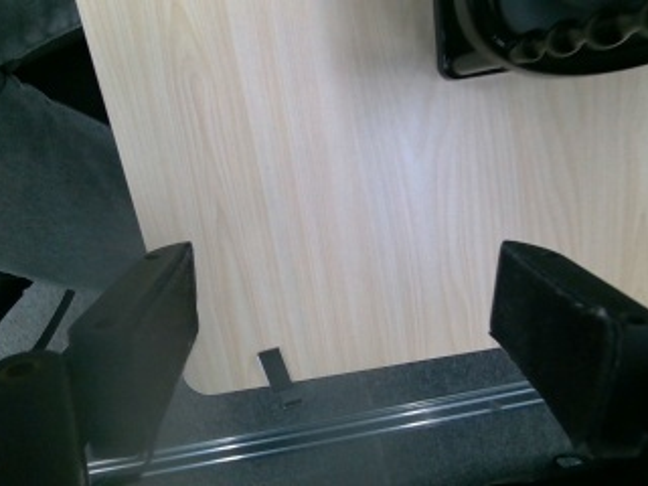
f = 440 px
Work out how far the spot at pixel (185,144) is from the camera's viewpoint.
[A] 35 centimeters
[B] 20 centimeters
[A] 35 centimeters
Find the depth of the spot at pixel (353,424).
[A] 120 centimeters
[B] 59 centimeters
[A] 120 centimeters
Of the two, the spot at pixel (31,254) and the spot at pixel (539,312), which is closest to the camera?
[A] the spot at pixel (539,312)
[B] the spot at pixel (31,254)
[A] the spot at pixel (539,312)
